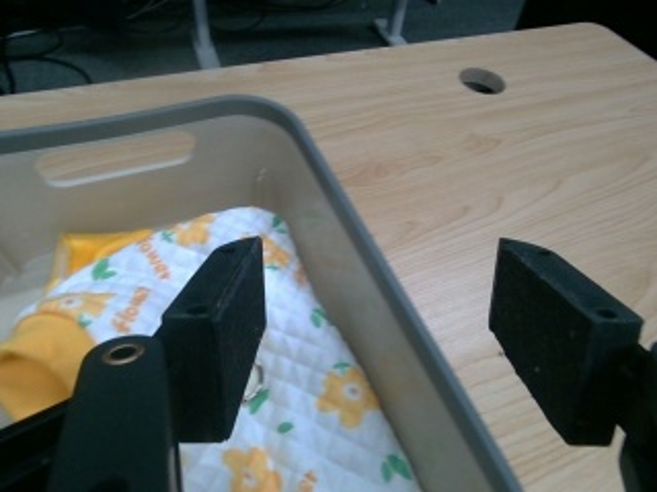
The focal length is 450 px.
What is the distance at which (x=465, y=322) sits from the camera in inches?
11.08

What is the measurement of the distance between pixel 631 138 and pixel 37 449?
0.508m

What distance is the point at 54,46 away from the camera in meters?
1.531

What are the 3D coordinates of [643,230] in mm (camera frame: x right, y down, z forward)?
(251, -12, 347)

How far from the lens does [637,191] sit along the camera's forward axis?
376 millimetres

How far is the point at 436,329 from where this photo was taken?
27.8 cm

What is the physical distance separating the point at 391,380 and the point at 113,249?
16.6 centimetres

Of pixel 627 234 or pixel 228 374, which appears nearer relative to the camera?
pixel 228 374

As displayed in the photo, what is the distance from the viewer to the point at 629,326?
0.221ft

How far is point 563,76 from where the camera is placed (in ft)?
1.581

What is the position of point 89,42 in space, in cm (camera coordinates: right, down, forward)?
(-84.0, -71.8, 157.1)

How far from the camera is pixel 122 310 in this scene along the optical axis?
20.6 centimetres

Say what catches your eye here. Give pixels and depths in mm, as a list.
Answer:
- grey bin (384, 298): 194 mm

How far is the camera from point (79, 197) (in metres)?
0.258

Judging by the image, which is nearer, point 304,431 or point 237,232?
point 304,431

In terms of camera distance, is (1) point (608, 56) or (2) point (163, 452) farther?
(1) point (608, 56)

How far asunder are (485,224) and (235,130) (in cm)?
19.5

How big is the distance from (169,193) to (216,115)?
0.060 m
